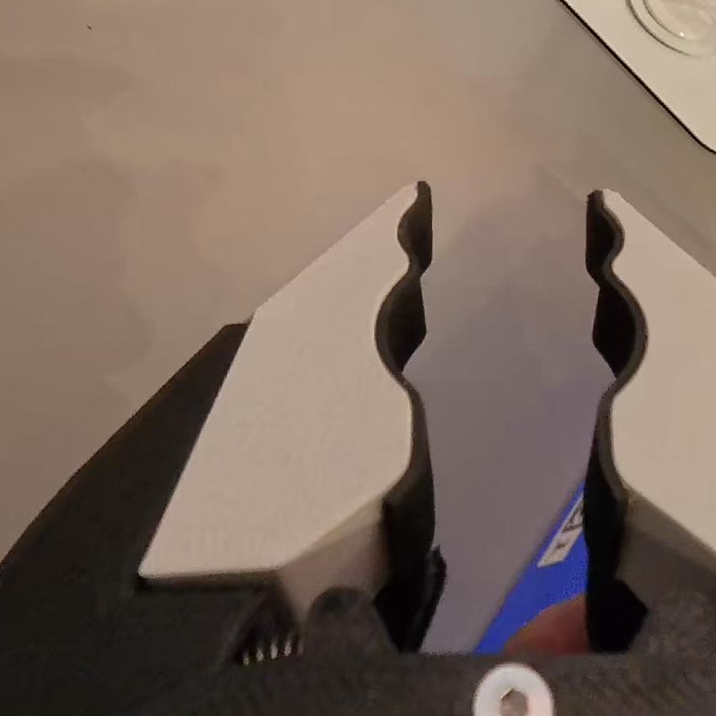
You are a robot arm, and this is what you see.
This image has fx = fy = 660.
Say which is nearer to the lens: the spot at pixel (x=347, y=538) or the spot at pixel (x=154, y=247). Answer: spot at pixel (x=347, y=538)
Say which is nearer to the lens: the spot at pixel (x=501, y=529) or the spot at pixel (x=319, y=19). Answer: spot at pixel (x=501, y=529)
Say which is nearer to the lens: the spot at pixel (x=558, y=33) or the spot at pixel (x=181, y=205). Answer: spot at pixel (x=181, y=205)
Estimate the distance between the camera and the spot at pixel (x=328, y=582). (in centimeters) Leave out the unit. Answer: 7.2
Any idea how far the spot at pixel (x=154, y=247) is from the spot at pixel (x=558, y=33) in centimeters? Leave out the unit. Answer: 29.4
